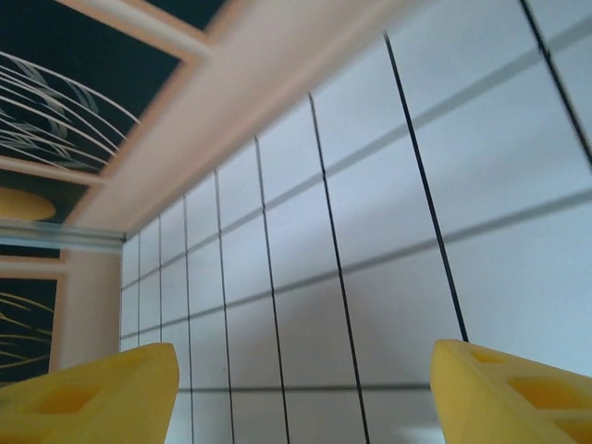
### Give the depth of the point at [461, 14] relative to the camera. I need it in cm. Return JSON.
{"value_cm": 28.1}

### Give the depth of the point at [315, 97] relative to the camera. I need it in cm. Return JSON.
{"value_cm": 39.4}

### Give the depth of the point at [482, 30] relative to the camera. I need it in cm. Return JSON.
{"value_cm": 26.7}

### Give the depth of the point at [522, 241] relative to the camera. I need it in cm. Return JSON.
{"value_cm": 23.1}

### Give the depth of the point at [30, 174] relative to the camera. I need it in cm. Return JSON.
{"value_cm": 56.9}

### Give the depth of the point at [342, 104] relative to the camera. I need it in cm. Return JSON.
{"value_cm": 36.2}

